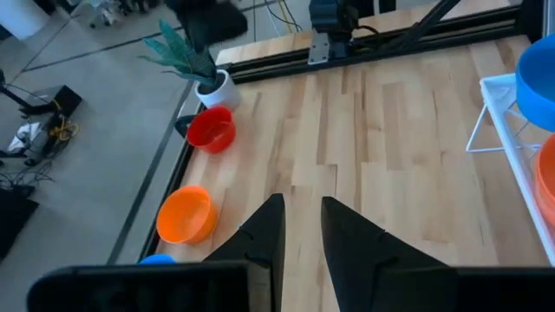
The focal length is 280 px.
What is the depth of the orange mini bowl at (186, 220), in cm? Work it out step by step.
Real span ≈ 12.2 cm
Edge pixels: (157, 213), (216, 216)
Span in pixels = sqrt((216 - 157)^2 + (216 - 213)^2) = 59 px
Depth = focal length * real span / span in pixels = 280 * 12.2 / 59 = 57.9 cm
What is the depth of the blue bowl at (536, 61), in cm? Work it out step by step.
Real span ≈ 8.8 cm
Edge pixels: (535, 42), (535, 124)
Span in pixels = 124 - 42 = 82 px
Depth = focal length * real span / span in pixels = 280 * 8.8 / 82 = 30.0 cm
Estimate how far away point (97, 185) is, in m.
2.215
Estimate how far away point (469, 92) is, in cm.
52.3
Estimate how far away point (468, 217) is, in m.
0.410
